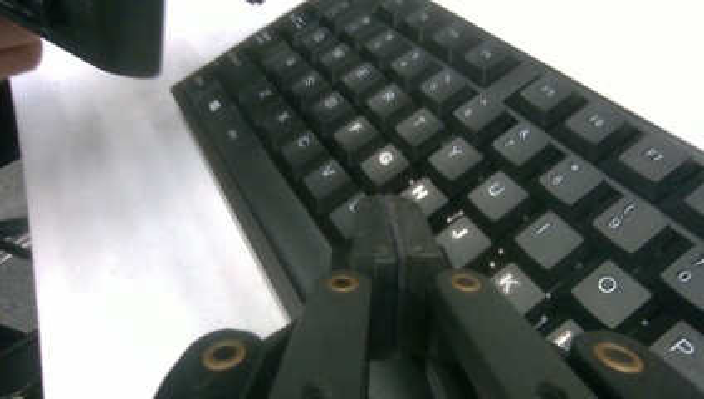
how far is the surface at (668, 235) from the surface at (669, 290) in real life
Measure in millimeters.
16 mm
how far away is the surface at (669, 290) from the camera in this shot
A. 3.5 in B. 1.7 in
A
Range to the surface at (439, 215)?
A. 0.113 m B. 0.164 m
A
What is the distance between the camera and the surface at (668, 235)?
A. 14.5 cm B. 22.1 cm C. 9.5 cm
C
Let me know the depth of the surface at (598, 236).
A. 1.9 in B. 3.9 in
B
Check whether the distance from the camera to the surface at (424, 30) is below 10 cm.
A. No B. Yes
A
